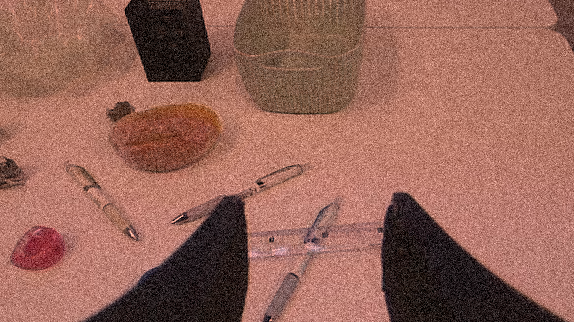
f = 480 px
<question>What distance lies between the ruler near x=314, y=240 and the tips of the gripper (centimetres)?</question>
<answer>33.0</answer>
